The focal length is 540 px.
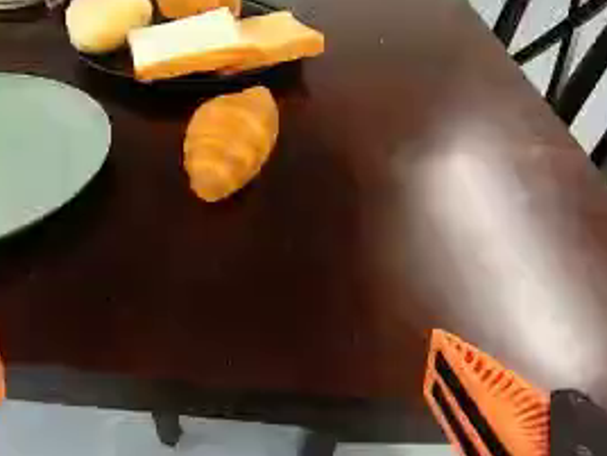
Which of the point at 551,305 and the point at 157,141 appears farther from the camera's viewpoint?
the point at 157,141

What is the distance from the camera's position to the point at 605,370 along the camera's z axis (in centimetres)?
31.1

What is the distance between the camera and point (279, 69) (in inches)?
22.30

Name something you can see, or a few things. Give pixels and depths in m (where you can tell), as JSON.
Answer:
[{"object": "croissant", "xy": [232, 144], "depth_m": 0.383}, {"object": "black plate", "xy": [123, 71]}]

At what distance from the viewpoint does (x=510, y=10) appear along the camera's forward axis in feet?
3.789

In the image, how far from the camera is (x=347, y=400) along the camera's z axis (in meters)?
0.278

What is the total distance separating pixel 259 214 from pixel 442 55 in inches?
13.76

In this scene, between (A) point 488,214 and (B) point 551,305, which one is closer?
(B) point 551,305

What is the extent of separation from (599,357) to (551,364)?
28 millimetres

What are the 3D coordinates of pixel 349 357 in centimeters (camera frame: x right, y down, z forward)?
(2.3, 6.9, 29.5)

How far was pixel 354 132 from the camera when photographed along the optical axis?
48.1 centimetres

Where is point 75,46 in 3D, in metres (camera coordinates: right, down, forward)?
(-0.229, -0.183, 0.516)

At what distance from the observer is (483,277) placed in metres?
0.356

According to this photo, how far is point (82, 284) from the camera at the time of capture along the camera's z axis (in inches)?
12.19

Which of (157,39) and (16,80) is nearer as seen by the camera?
(16,80)

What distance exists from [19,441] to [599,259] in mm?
980

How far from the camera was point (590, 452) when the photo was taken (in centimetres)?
12.8

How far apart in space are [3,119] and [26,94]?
40mm
